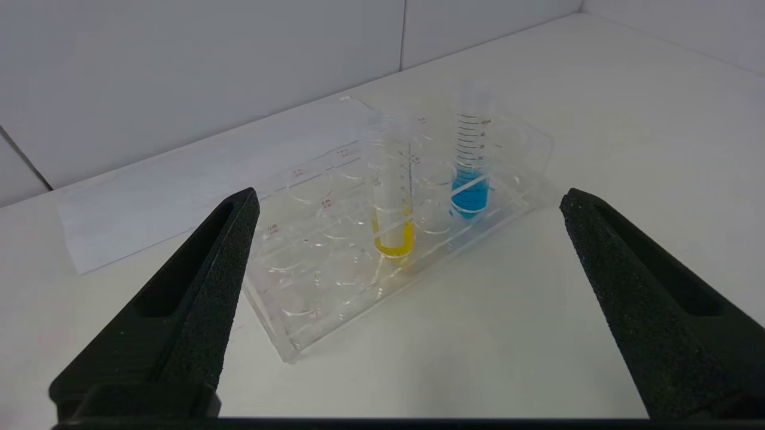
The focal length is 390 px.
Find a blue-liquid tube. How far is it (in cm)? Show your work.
Location: (466, 114)
Edge pixels: (454, 149), (489, 151)
Size in the image = √((489 - 454)² + (151 - 149)²) = 35 px
Real size ≈ 2.3 cm
Depth = focal length · real size / size in the image = 390 · 2.3 / 35 = 25.6 cm
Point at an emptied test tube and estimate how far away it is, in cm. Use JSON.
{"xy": [386, 147], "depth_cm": 21.6}
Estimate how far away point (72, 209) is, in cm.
32.7
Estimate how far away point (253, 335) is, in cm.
26.0
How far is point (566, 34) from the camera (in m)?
0.616
